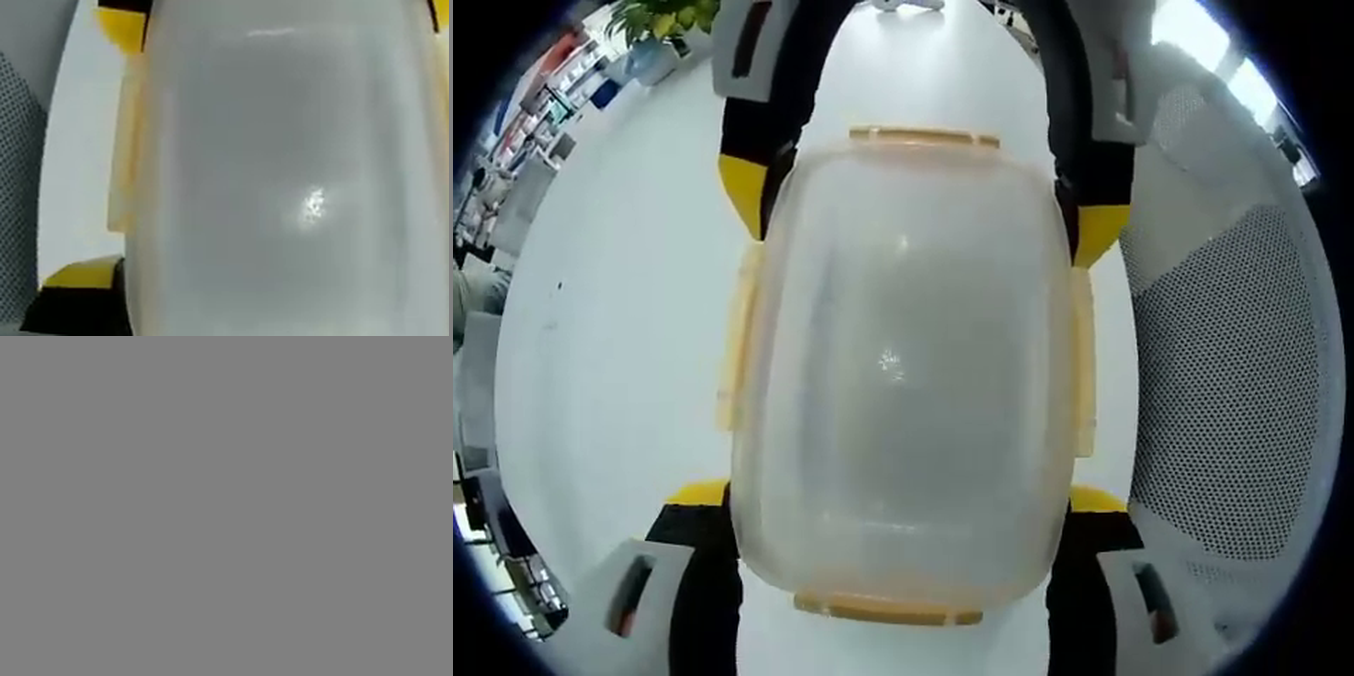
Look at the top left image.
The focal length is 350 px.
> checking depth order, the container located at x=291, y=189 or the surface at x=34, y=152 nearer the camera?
The container located at x=291, y=189
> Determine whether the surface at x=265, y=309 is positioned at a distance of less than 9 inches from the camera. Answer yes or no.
Yes
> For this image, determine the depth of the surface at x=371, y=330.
8.6 centimeters
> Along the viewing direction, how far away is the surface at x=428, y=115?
9.8 centimeters
